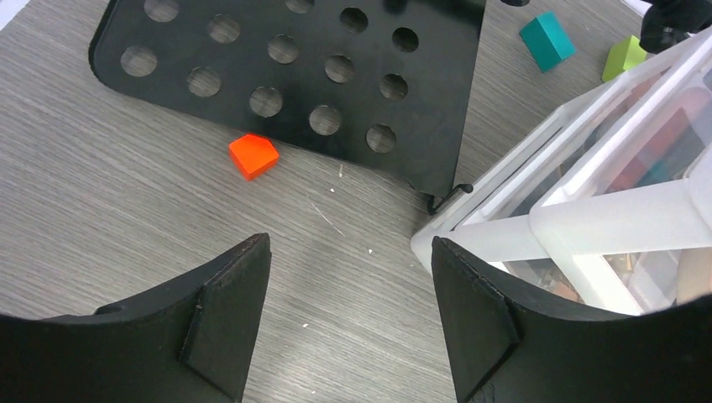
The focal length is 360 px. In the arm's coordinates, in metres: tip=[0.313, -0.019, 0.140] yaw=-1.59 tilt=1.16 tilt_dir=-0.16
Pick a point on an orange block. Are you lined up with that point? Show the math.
Orange block: at (253, 153)
Spot straight below the gripper: (298, 270)
Error right in the image ≈ -0.038 m
Error up in the image ≈ 0.075 m
Image right, in the arm's axes = (cos(yaw), sin(yaw)) = (cos(-1.59), sin(-1.59)) = (-0.019, -1.000)
Image up, in the arm's axes = (-sin(yaw), cos(yaw)) = (1.000, -0.019)
Move = error right × image right + error up × image up = -0.038 × (-0.019, -1.000) + 0.075 × (1.000, -0.019) = (0.076, 0.037) m
Target = tip + move = (0.313, -0.019) + (0.076, 0.037) = (0.389, 0.018) m
Distance to move = √(0.076² + 0.037²) = 0.085 m
Lined up (within 0.02 m)? 0.085 ≥ 0.02, so no
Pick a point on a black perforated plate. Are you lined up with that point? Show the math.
Black perforated plate: at (411, 45)
Spot straight below the gripper: (298, 270)
Error right in the image ≈ 0.078 m
Error up in the image ≈ 0.180 m
Image right, in the arm's axes = (cos(yaw), sin(yaw)) = (cos(-1.59), sin(-1.59)) = (-0.019, -1.000)
Image up, in the arm's axes = (-sin(yaw), cos(yaw)) = (1.000, -0.019)
Move = error right × image right + error up × image up = 0.078 × (-0.019, -1.000) + 0.180 × (1.000, -0.019) = (0.179, -0.081) m
Target = tip + move = (0.313, -0.019) + (0.179, -0.081) = (0.492, -0.100) m
Distance to move = √(0.179² + (-0.081)²) = 0.196 m
Lined up (within 0.02 m)? 0.196 ≥ 0.02, so no
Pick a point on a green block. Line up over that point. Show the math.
Green block: at (545, 37)
Spot straight below the gripper: (298, 270)
Error right in the image ≈ 0.226 m
Error up in the image ≈ 0.227 m
Image right, in the arm's axes = (cos(yaw), sin(yaw)) = (cos(-1.59), sin(-1.59)) = (-0.019, -1.000)
Image up, in the arm's axes = (-sin(yaw), cos(yaw)) = (1.000, -0.019)
Move = error right × image right + error up × image up = 0.226 × (-0.019, -1.000) + 0.227 × (1.000, -0.019) = (0.223, -0.230) m
Target = tip + move = (0.313, -0.019) + (0.223, -0.230) = (0.536, -0.249) m
Distance to move = √(0.223² + (-0.230)²) = 0.320 m
Lined up already (within 0.02 m)? 0.320 ≥ 0.02, so no
